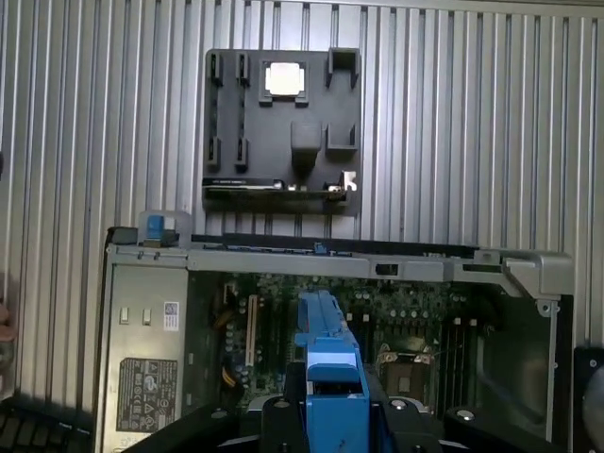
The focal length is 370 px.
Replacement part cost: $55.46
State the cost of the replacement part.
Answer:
The replacement part costs $55.46.
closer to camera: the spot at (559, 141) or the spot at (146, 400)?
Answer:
spot at (146, 400)
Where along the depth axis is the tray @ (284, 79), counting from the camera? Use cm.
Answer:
47.4
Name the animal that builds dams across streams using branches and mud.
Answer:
The beaver builds dams from branches and mud.
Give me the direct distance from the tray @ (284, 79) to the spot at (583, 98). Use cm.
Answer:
40.9
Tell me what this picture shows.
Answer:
The picture shows a blue gripper above an open computer case with a green circuit board inside, and a black holder with a square metallic part in it on the grooved surface beyond.
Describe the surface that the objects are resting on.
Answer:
The objects rest on a grey, metallic-looking surface with long parallel grooves.
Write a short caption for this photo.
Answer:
A blue gripper reaches over an open computer case beside a black parts holder.
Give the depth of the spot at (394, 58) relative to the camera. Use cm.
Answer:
49.7
